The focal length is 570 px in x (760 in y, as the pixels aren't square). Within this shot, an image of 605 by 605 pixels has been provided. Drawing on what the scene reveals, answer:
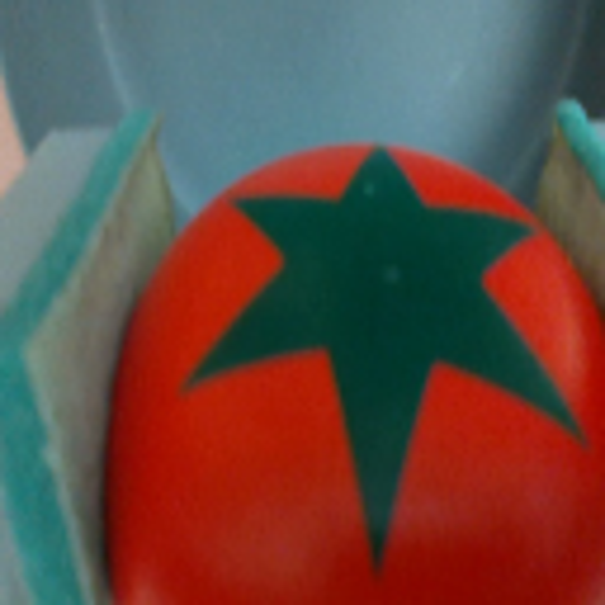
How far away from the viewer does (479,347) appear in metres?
0.05

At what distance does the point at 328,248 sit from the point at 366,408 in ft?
0.04

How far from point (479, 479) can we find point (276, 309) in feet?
0.07

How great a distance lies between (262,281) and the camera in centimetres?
5.6

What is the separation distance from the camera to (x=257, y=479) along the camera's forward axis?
0.160ft

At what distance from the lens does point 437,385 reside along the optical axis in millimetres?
52

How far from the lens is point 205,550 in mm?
50

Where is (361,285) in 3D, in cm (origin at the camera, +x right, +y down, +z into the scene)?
(0.6, -0.2, 5.5)

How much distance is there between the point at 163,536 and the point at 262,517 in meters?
0.01

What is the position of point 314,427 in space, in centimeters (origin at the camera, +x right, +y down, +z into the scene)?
(0.1, 0.8, 5.0)

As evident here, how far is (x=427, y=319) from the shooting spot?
0.178 ft

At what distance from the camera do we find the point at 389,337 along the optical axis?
0.05 metres

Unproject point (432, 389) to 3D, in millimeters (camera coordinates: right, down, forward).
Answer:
(12, 5, 52)

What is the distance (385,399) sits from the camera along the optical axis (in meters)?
0.05

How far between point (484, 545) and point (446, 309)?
16 millimetres

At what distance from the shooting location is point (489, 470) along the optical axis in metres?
0.05
